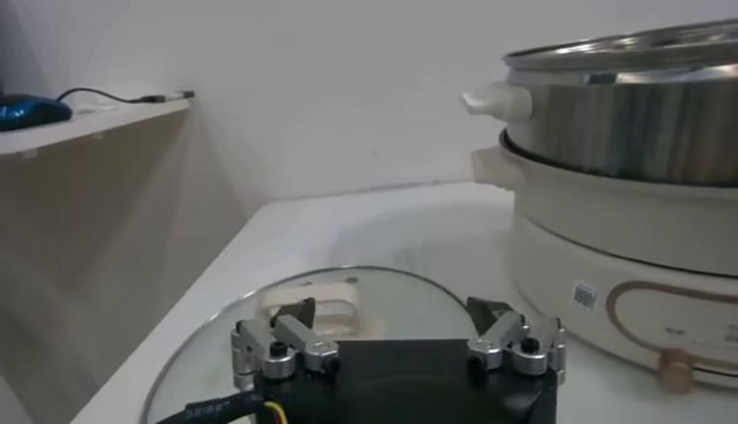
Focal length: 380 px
| distance camera to the surface at column 524, row 77 | 28.1 cm |
| the surface at column 593, row 294 distance from viewpoint | 27.2 cm |
| the surface at column 108, row 50 observed depth | 64.5 cm |
| measured depth of the surface at column 663, row 76 | 19.7 cm |
